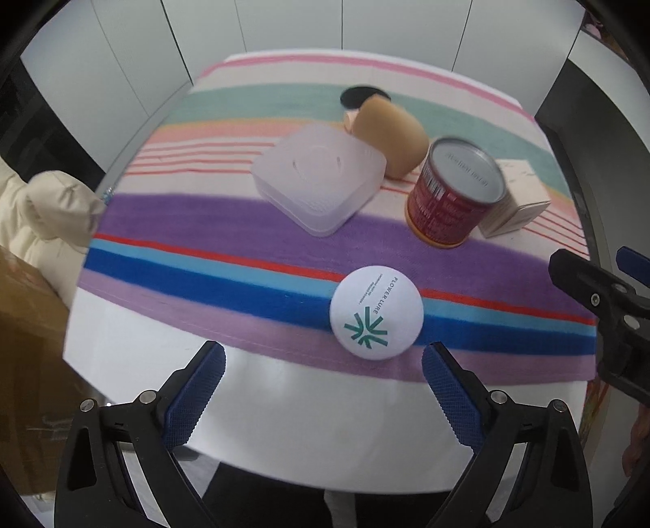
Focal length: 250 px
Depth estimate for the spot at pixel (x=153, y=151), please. ~22.0 cm
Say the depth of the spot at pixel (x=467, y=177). ~12.2 cm
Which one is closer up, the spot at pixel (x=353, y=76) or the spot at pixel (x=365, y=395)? the spot at pixel (x=365, y=395)
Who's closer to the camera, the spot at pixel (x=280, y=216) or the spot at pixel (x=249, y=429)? the spot at pixel (x=249, y=429)
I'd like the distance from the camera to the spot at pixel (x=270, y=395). ~14.2 cm
